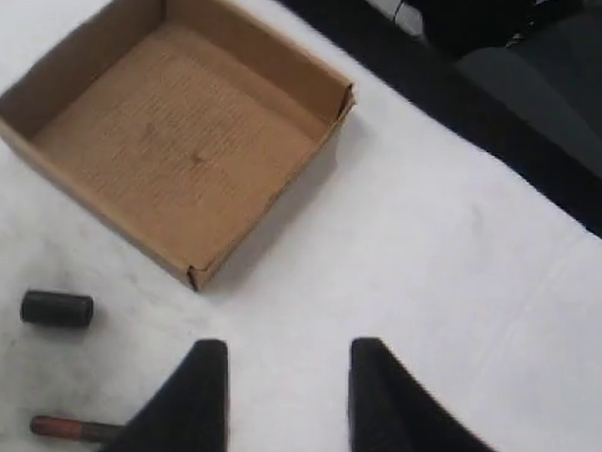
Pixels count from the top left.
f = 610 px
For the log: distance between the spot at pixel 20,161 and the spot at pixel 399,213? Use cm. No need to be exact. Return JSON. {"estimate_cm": 24}
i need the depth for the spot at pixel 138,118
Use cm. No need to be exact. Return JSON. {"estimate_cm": 39}
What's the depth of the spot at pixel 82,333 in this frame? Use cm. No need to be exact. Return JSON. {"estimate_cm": 34}
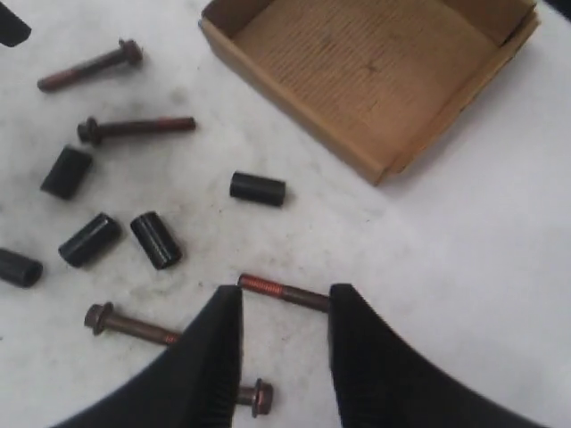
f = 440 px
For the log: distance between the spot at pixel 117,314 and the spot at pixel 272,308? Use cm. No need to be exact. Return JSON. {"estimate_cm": 9}
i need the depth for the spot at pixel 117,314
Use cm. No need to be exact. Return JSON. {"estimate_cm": 26}
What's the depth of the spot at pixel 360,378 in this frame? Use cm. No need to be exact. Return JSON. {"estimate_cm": 8}
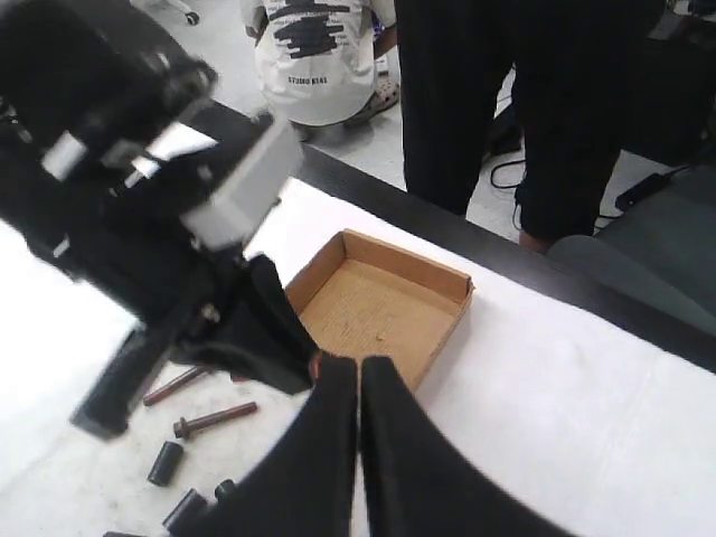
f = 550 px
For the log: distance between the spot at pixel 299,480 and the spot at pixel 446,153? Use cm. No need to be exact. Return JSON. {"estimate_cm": 93}
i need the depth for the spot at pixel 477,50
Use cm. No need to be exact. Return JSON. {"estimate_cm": 79}
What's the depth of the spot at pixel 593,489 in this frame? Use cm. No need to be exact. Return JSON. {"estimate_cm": 42}
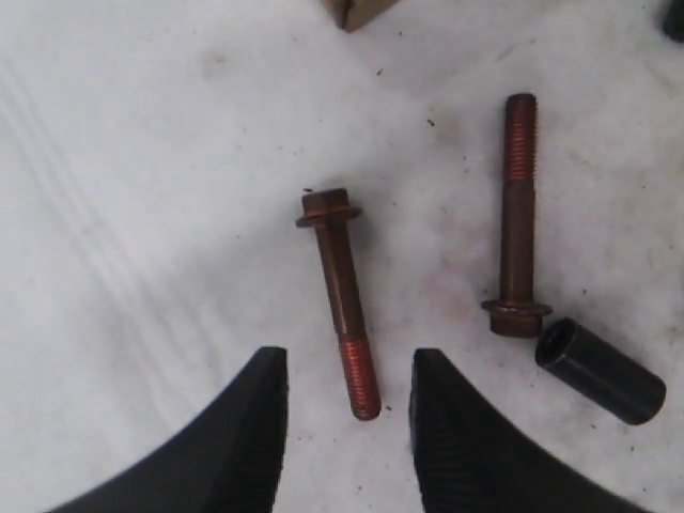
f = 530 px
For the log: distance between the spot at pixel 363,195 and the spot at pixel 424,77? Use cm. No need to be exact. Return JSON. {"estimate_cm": 4}
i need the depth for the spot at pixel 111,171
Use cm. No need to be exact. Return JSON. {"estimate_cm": 17}
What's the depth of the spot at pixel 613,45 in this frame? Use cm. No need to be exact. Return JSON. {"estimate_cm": 17}
